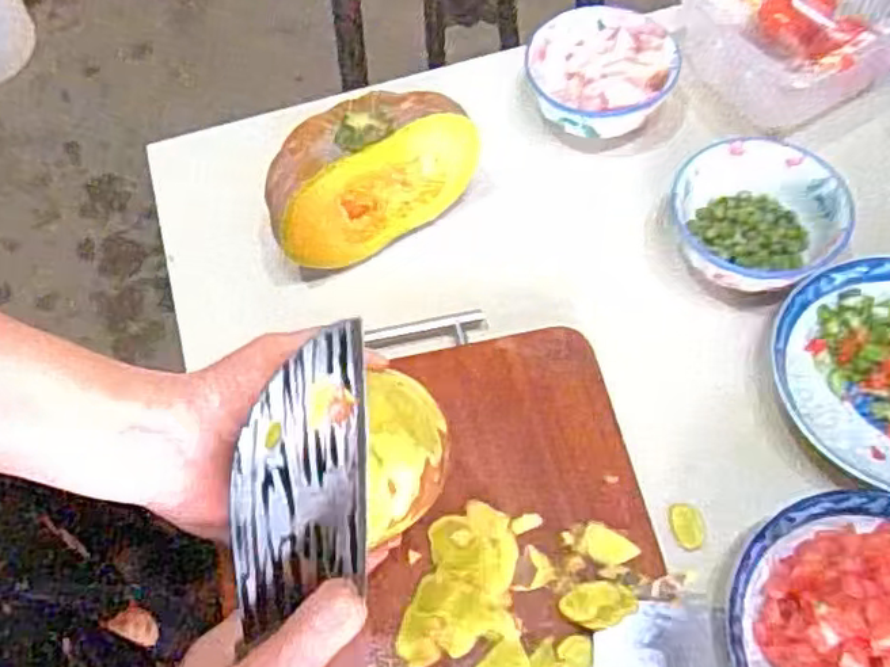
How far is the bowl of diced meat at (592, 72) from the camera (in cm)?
70.8
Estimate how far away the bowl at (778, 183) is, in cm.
63.1
